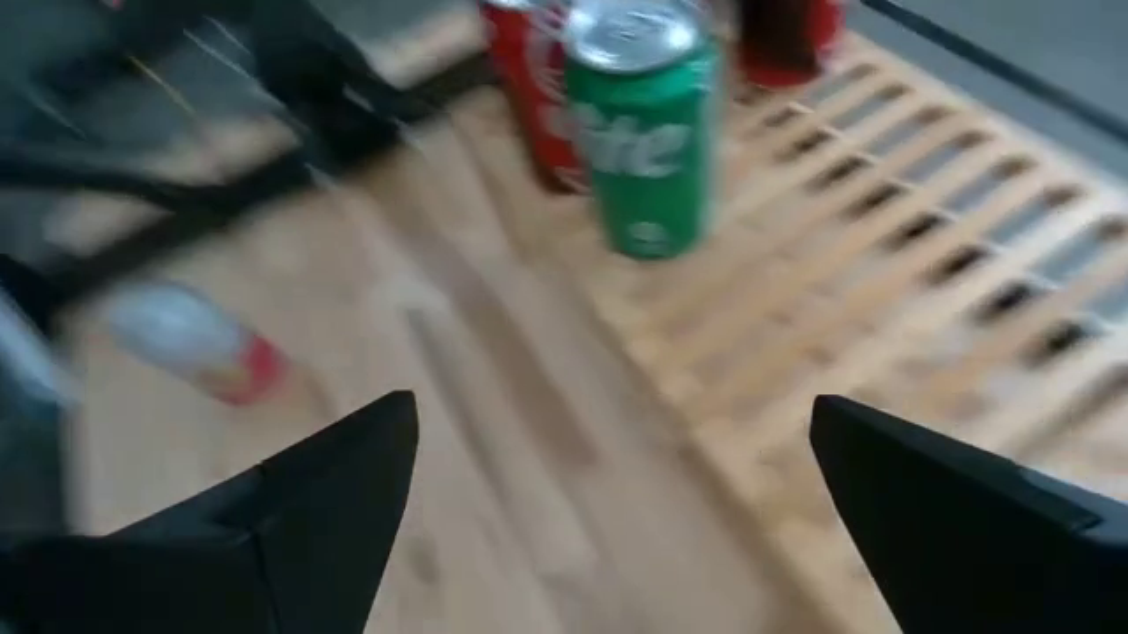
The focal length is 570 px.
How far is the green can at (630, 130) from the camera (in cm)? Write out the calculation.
Physical size: about 6.2 cm
Endpoints: (568, 130), (712, 130)
Apparent size = 712 - 568 = 144 px
Distance = focal length * physical size / apparent size = 570 * 6.2 / 144 = 24.5 cm
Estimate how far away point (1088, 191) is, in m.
0.291
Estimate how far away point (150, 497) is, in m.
0.482
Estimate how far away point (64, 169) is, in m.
0.522
